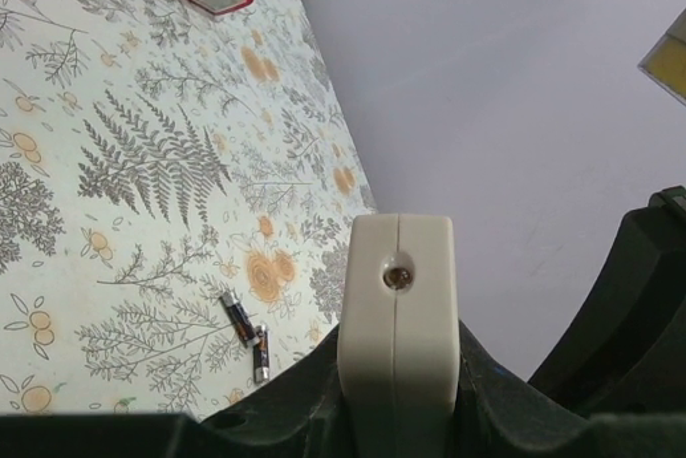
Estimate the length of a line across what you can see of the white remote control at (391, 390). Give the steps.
Physical span ≈ 1.9 cm
Edges: (343, 390), (455, 390)
Span in the image = 455 - 343 = 112 px
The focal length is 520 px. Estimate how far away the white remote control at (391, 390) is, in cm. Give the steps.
Depth = focal length * physical span / span in the image = 520 * 1.9 / 112 = 8.8 cm
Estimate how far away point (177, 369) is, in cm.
30.6
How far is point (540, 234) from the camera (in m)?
0.777
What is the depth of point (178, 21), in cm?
44.4
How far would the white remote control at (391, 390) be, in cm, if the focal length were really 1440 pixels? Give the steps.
Depth = focal length * physical span / span in the image = 1440 * 1.9 / 112 = 24.4 cm
